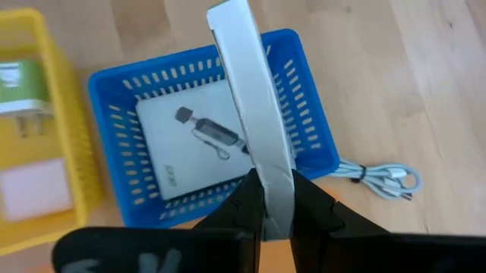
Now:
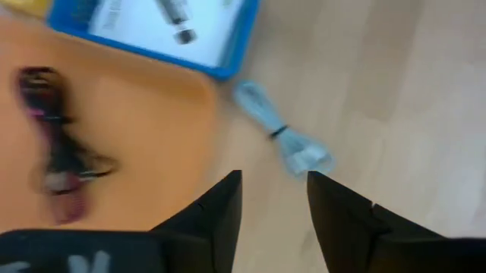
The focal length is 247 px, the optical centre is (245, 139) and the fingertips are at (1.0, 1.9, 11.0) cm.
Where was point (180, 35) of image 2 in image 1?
[243, 150]
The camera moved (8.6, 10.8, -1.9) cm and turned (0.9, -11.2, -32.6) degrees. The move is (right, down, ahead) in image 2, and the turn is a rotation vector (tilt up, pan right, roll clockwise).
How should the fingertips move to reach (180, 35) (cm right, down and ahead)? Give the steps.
In image 1: (243, 150)
Lens distortion: small
Corrected for the turn = (243, 150) rotated by (-0.9, 11.2, 32.6) degrees = (282, 165)
Disparity in y = 165 - 35 = 130 px
Pixels from centre = 165 - 139 = 26 px
Depth = (focal length * move down - pixels from centre * move ahead) / disparity = (247 * 10.8 - 26 * (-1.9)) / 130 = (2667.6 - (-49.4)) / 130 = 2717 / 130 = 20.9 cm
Right of the camera = (x - centre x) * depth / focal length = (180 - 245) * 20.9 / 247 = -5.5 cm
Down from the camera = (y - centre y) * depth / focal length = (35 - 139) * 20.9 / 247 = -8.8 cm
Offset = (right, down, depth) - fingertips = (-5.5, -8.8, 20.9) - (1.0, 1.9, 11.0) = (-6.5, -10.7, 9.9) cm
Would closing now pinch that exact spot? no
